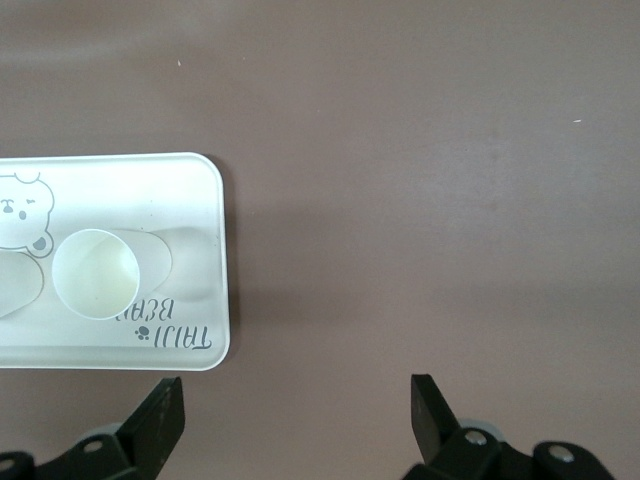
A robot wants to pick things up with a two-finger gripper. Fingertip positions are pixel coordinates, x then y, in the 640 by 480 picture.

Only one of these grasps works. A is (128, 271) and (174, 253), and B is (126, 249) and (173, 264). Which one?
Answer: A

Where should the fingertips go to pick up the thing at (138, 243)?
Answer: [[128, 267], [171, 246]]

